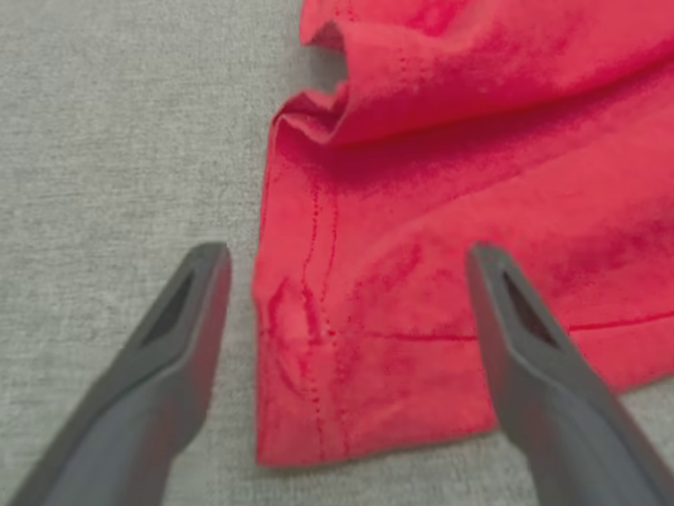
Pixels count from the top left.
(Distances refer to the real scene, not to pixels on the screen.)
* **straight-line distance the spot at pixel (127, 170) to the spot at pixel (353, 438):** 9.7 centimeters
* **closer to viewer the spot at pixel (481, 260) vs the spot at pixel (127, 170):** the spot at pixel (481, 260)
* **measured depth of the spot at pixel (82, 265):** 15.1 centimeters
* **front-most of the spot at pixel (45, 202), the spot at pixel (353, 438):** the spot at pixel (353, 438)
